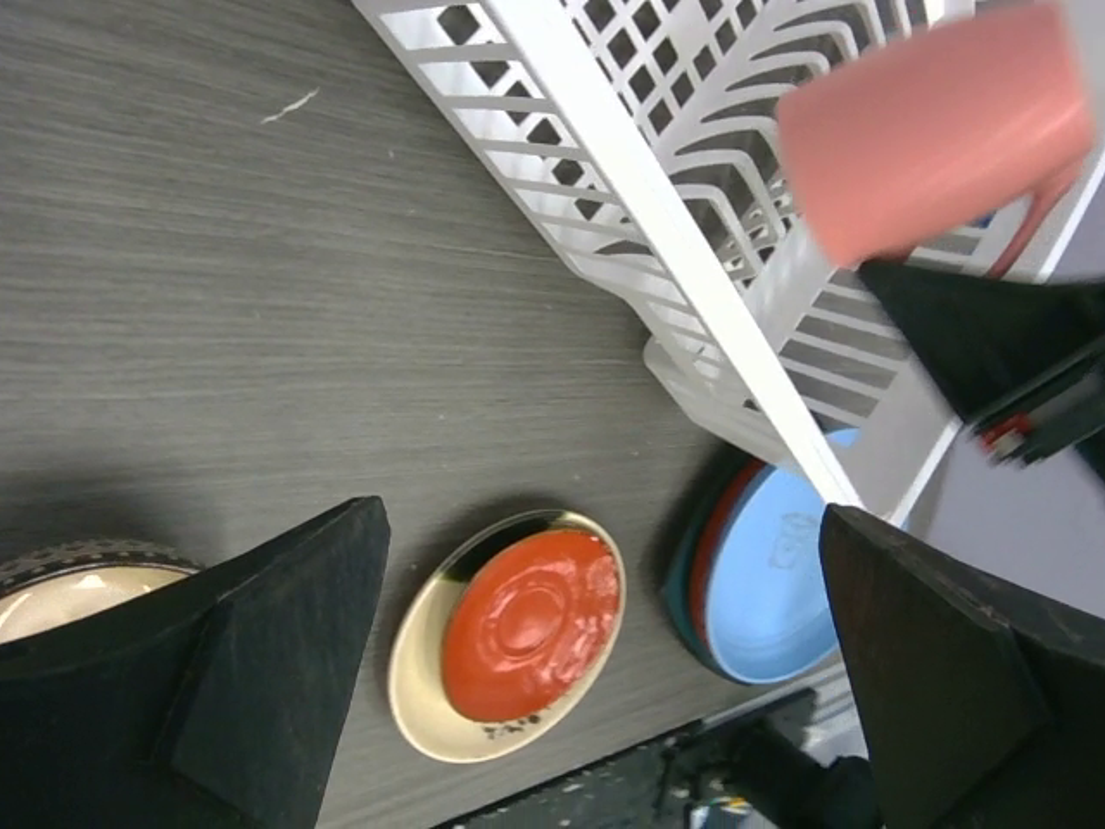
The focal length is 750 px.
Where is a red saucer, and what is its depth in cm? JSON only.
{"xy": [534, 617], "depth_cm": 41.6}
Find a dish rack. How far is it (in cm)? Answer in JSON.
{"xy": [605, 95], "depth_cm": 20.0}
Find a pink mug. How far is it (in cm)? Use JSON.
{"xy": [945, 125], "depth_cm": 27.0}
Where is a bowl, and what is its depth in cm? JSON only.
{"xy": [442, 733], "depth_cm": 39.7}
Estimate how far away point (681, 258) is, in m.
0.237
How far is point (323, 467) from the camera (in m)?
0.329
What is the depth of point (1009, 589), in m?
0.095
